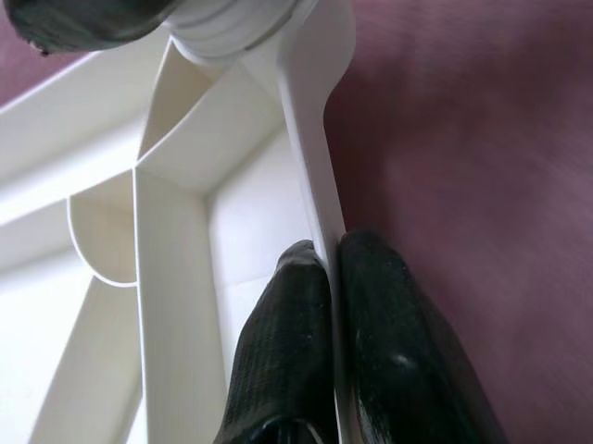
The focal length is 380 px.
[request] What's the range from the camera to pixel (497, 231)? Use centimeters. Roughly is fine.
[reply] 13 cm.
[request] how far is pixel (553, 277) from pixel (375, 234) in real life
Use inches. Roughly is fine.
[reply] 3 in.
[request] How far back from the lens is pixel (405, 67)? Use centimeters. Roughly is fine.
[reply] 17 cm.
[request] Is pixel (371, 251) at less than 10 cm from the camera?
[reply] Yes.
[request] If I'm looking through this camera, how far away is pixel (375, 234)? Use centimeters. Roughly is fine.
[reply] 8 cm.
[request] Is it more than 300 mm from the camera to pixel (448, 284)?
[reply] No.
